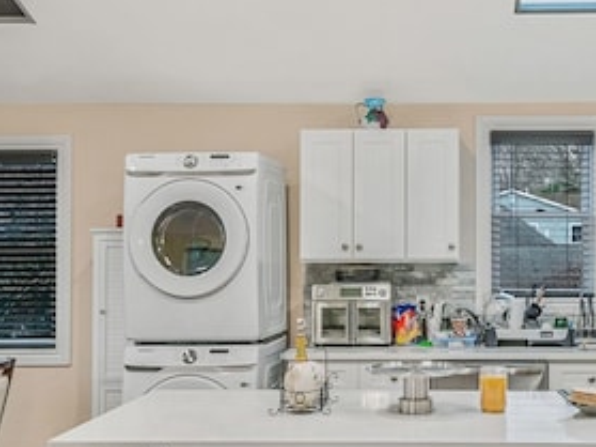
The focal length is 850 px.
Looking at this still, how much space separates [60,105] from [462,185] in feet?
8.25

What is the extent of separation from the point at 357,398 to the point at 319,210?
191cm

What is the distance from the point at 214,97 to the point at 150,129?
1.51 feet

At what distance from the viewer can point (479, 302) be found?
5015 mm

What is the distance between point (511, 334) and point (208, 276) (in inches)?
66.0

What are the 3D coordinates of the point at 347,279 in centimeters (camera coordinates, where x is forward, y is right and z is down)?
(517, 31, 34)

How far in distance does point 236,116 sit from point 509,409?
10.0ft

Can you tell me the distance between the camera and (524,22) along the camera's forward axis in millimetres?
4389

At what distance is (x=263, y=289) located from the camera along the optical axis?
182 inches

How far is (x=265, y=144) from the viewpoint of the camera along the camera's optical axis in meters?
5.27

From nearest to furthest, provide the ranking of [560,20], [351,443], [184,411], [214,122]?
1. [351,443]
2. [184,411]
3. [560,20]
4. [214,122]

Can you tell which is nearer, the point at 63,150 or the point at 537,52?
the point at 537,52

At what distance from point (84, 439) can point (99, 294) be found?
272cm

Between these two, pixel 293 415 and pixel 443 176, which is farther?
pixel 443 176

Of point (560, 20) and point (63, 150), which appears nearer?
point (560, 20)

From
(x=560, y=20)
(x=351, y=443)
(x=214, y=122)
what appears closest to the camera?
(x=351, y=443)

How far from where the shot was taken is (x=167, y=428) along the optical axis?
8.51 ft

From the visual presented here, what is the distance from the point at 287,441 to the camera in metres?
2.40

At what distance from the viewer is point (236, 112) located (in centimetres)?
531

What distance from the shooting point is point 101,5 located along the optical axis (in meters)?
4.64

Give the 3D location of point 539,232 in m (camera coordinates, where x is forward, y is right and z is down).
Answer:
(5.04, 1.48, 0.05)

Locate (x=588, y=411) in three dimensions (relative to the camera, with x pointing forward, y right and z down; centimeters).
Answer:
(262, 94, 61)

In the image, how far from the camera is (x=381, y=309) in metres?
4.74
